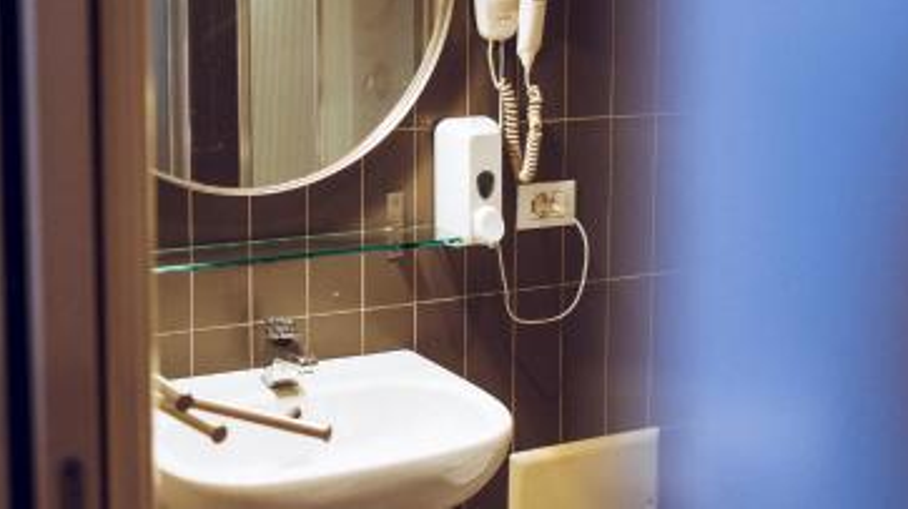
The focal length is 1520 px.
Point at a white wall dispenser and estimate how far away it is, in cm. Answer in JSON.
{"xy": [467, 181], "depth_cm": 197.2}
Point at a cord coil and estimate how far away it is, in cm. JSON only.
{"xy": [515, 121], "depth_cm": 204.4}
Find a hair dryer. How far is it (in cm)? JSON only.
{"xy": [525, 21], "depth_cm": 198.2}
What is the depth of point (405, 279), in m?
2.02
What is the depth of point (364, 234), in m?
1.99
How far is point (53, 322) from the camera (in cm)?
104.5
